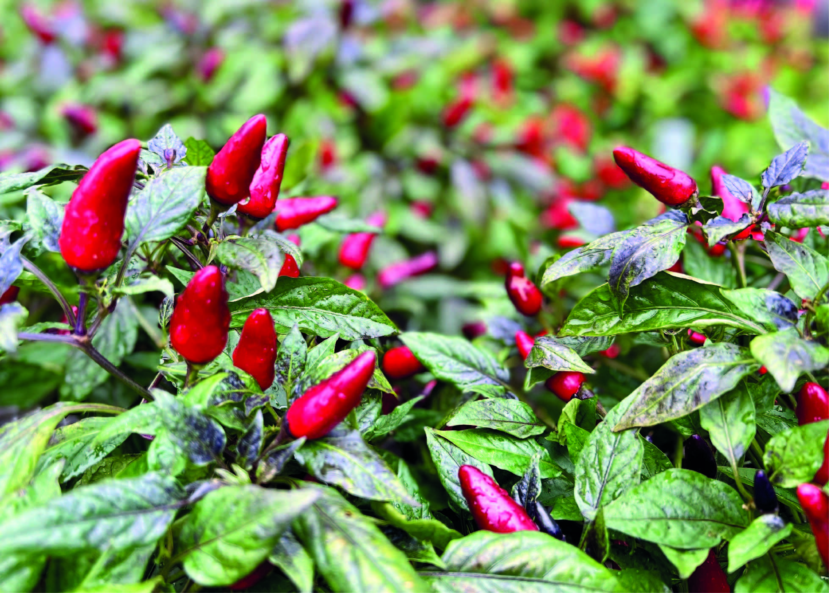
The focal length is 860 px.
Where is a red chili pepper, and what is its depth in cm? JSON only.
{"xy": [99, 209], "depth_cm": 18.2}
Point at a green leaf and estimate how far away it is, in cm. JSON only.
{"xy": [657, 308], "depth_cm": 20.9}
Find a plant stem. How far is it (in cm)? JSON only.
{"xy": [51, 288], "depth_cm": 19.4}
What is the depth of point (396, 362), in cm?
24.4
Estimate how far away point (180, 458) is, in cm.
17.5
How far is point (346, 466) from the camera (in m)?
0.177
